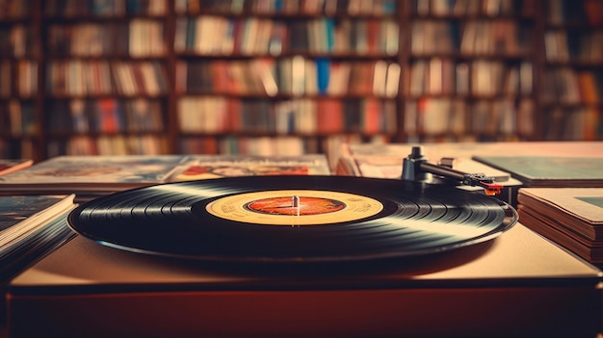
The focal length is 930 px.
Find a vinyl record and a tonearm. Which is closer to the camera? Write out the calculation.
Vinyl record: pixel (292, 219), depth ~ 60.5 cm
Tonearm: pixel (444, 170), depth ~ 69.3 cm
Comparison: 60.5 < 69.3
Closer: vinyl record
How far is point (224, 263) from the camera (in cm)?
51.7
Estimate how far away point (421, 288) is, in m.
0.506
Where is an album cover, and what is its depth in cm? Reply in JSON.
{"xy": [251, 166], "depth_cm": 93.9}
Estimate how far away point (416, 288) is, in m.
0.506
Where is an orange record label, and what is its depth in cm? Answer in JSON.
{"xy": [294, 207], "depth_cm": 64.4}
